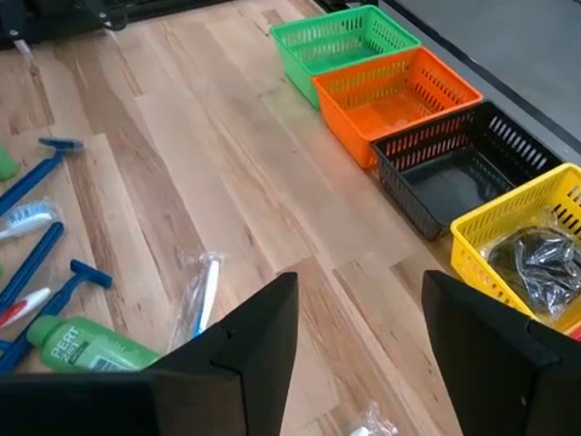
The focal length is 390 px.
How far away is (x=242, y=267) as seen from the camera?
352mm

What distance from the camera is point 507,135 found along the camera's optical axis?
15.23 inches

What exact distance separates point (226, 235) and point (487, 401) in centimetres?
31.8

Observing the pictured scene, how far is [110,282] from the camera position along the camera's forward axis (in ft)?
1.125

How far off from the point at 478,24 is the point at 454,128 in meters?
2.358

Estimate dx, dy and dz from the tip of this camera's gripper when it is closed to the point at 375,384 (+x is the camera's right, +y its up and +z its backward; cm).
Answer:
(4.3, -10.7, -18.1)

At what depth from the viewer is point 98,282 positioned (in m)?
0.343

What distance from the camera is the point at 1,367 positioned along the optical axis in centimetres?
29.9

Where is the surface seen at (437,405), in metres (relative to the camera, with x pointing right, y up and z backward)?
(0.109, -0.138, -0.278)

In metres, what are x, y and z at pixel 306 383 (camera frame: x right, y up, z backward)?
(0.013, -0.123, -0.292)

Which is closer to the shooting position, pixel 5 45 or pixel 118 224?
pixel 118 224

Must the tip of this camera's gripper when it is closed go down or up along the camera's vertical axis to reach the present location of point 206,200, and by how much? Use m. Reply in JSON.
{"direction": "up", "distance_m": 0.036}

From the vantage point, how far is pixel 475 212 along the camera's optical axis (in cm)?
30.7

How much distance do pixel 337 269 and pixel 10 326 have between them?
26.3cm

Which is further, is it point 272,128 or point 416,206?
point 272,128

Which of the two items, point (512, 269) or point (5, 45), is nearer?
point (512, 269)

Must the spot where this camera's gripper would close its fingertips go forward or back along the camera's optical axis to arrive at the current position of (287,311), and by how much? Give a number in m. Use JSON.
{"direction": "back", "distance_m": 0.022}

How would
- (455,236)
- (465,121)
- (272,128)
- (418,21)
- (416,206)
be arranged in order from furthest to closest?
(418,21) > (272,128) > (465,121) > (416,206) > (455,236)

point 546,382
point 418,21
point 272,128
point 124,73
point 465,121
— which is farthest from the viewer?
point 418,21

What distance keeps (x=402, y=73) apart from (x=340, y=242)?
24.2cm

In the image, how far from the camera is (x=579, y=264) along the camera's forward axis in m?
0.314

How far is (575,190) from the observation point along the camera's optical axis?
33.5 cm

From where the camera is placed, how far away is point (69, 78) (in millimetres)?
520

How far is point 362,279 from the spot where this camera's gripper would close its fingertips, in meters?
0.240

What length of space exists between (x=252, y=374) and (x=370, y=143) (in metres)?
0.329

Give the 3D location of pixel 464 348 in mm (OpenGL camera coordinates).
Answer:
(36, -27, -77)

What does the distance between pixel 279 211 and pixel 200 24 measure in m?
0.371
